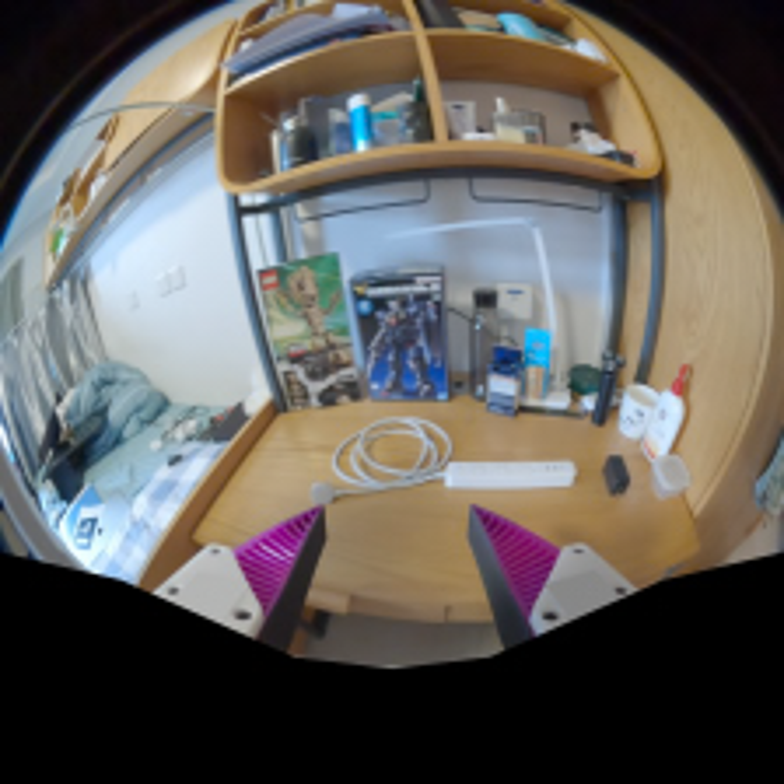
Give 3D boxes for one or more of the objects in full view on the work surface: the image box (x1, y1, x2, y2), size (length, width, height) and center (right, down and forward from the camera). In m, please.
1. black small box: [602, 455, 630, 494], [0.058, 0.044, 0.040], [0.380, 0.150, 0.404] m
2. white power strip: [444, 462, 578, 490], [0.231, 0.030, 0.029], [0.202, 0.144, 0.465] m

